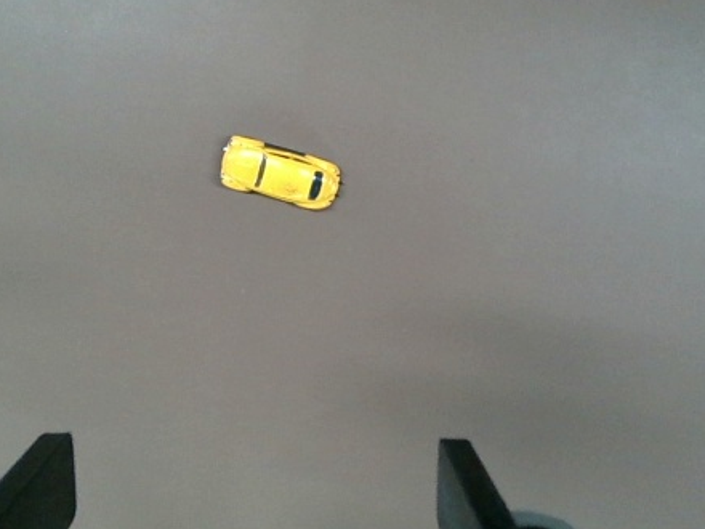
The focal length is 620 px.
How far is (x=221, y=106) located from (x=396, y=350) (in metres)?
0.284

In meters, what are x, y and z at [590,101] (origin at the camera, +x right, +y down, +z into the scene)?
(0.213, -0.147, 0.566)

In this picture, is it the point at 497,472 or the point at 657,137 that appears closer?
the point at 657,137

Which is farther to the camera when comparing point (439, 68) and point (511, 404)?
point (511, 404)

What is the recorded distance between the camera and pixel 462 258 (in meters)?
0.594

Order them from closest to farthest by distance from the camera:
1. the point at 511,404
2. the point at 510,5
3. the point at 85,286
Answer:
1. the point at 510,5
2. the point at 85,286
3. the point at 511,404

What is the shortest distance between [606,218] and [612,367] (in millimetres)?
146

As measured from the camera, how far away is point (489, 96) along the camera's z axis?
0.561 meters

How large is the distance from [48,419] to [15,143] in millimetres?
276

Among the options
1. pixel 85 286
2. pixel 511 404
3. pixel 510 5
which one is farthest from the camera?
pixel 511 404

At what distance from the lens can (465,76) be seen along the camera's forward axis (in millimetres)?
556

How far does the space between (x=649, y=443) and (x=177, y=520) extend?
1.572 feet

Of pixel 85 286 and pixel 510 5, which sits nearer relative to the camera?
pixel 510 5

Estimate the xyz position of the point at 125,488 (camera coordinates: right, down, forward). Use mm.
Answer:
(-232, 229, 630)

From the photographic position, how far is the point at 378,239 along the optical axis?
586mm

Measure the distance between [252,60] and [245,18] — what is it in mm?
37

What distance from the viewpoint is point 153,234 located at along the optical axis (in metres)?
0.574

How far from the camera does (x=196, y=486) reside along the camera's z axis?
63.3cm

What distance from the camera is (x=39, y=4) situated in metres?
0.521

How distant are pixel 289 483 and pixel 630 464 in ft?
1.111

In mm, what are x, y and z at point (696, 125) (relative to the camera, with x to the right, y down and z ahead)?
(309, -126, 575)

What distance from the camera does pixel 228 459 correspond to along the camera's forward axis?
24.71 inches

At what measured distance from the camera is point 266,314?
597 mm
